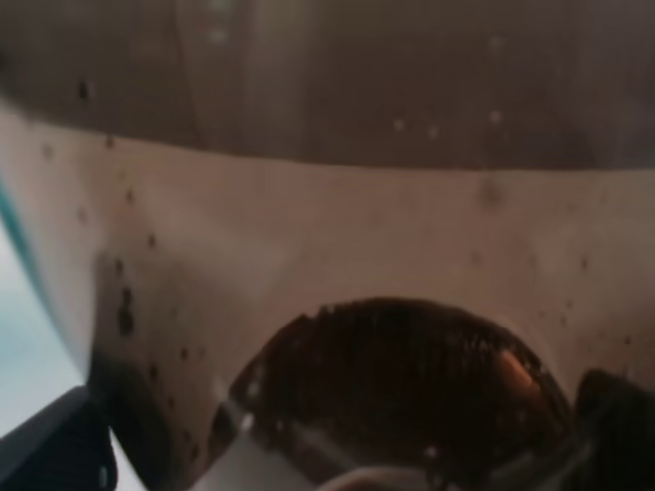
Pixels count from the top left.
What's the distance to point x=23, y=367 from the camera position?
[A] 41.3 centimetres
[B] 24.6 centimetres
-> [B] 24.6 centimetres
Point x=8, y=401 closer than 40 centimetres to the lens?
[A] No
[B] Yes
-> [B] Yes
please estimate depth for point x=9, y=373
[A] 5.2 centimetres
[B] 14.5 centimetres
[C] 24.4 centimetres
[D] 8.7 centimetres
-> [C] 24.4 centimetres
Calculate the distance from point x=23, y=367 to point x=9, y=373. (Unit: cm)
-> 0.5 centimetres.
